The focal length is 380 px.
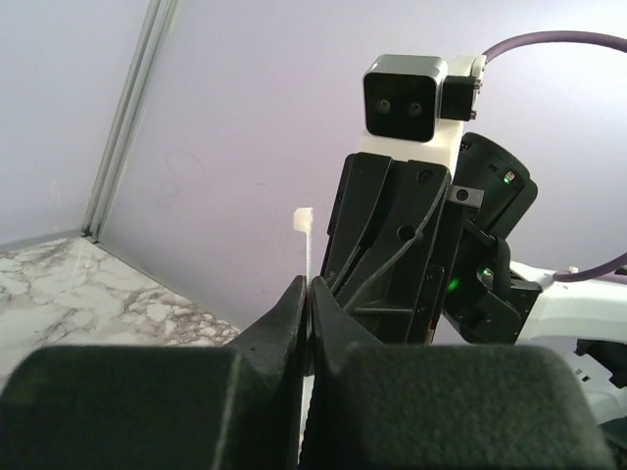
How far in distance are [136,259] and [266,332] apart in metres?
0.867

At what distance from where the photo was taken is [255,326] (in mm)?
95

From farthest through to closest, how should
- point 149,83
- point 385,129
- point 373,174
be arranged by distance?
1. point 149,83
2. point 385,129
3. point 373,174

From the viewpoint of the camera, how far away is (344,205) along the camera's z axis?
0.665ft

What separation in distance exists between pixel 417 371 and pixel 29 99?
76.7cm

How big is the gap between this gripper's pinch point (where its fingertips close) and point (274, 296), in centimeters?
66.1

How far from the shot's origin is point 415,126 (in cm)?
21.3

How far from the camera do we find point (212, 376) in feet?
0.107

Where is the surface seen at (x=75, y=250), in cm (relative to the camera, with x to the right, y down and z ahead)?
(-45.9, 2.7, 73.5)

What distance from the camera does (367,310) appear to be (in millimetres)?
181

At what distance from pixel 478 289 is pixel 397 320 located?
120 mm

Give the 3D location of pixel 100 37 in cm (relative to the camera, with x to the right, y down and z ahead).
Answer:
(-37.1, -34.6, 66.1)

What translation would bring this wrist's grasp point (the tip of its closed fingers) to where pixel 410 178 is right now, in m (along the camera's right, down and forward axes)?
(0.057, -0.048, 0.048)

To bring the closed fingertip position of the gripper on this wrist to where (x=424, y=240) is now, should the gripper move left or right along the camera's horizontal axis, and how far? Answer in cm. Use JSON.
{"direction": "right", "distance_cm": 6.4}

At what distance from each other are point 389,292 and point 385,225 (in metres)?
0.036

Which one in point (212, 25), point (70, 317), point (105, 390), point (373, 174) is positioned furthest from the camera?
point (212, 25)

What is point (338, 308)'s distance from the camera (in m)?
0.109

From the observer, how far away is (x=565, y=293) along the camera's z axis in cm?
31.9

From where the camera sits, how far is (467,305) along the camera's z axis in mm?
286

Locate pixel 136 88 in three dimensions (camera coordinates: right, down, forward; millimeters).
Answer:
(-354, -297, 764)

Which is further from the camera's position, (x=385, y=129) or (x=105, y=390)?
(x=385, y=129)

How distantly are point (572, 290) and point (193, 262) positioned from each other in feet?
2.287

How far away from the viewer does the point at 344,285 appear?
6.74 inches

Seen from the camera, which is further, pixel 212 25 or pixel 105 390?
pixel 212 25

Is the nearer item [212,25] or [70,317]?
[70,317]

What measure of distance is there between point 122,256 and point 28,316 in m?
0.334

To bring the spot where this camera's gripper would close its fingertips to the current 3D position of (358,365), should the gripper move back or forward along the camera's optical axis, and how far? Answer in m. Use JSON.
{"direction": "back", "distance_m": 0.116}
